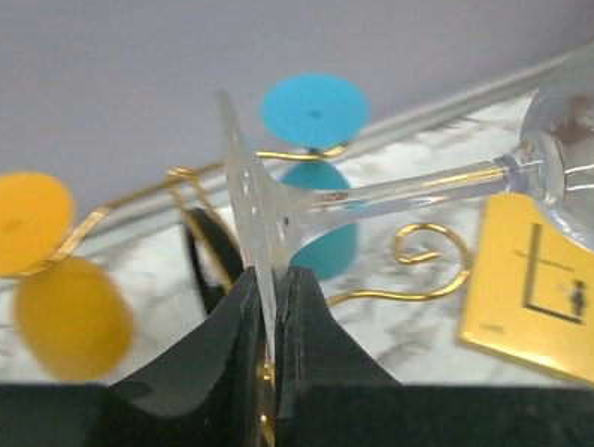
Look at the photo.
[request] Let me know whether the spot at (326, 184) is farther from the camera than 32 cm.
[reply] yep
[request] what depth is the spot at (391, 260) at
[cm] Leave out the unit.
[reply] 63.7
[request] How far is the spot at (312, 319) from where the picture was taken in cm? Leave out the unit.
[reply] 10.6
[request] How far back from the lens is the spot at (142, 87) in cm? Leave out the unit.
[reply] 54.6
[request] Depth to the spot at (166, 281), please. [cm] Leave out the unit.
[reply] 61.7
